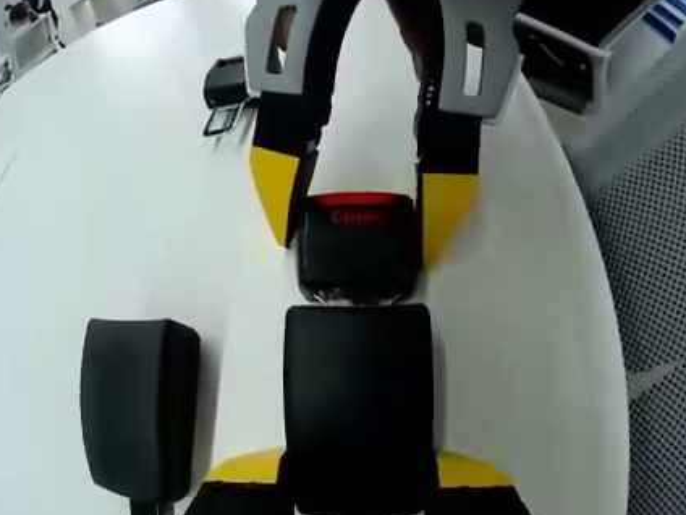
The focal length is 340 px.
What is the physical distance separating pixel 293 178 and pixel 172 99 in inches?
7.38

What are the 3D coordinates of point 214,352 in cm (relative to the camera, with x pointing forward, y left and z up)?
(13.9, 5.7, -4.0)

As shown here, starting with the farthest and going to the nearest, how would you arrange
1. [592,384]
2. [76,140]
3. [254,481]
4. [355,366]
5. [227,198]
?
[76,140]
[227,198]
[592,384]
[355,366]
[254,481]

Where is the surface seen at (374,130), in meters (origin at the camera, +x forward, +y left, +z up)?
(0.201, -0.019, 0.078)

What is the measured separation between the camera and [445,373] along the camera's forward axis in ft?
0.430

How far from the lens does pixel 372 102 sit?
0.216 metres

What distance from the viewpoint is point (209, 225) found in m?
0.171

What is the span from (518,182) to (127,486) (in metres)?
0.244

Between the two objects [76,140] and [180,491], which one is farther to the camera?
[76,140]

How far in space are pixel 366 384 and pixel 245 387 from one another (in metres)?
0.060

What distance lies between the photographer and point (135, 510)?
0.096 meters

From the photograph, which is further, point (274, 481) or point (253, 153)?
point (253, 153)

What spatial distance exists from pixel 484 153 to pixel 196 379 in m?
0.197

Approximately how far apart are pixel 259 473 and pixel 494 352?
0.106 metres

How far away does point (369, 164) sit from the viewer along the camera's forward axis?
18.7 cm

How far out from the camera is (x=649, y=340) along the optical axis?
0.132 meters

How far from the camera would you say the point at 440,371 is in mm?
131

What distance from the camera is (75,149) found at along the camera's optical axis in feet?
0.740

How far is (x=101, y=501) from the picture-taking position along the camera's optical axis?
104 millimetres

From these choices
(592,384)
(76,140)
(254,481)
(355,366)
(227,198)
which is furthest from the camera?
(76,140)

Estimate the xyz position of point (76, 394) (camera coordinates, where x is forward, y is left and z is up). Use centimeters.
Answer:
(13.0, 14.1, -6.7)

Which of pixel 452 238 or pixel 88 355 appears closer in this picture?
pixel 88 355

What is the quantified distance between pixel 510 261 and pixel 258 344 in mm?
124
